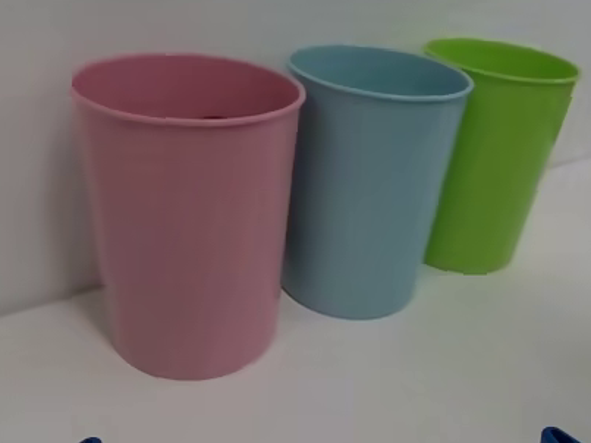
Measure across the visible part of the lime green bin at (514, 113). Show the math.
True span ~ 25.5 cm
Opposite edges: (501, 43), (501, 267)
Span in the image = 267 - 43 = 224 px
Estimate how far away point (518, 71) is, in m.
0.649
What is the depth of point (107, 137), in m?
0.360
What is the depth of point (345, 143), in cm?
46.7
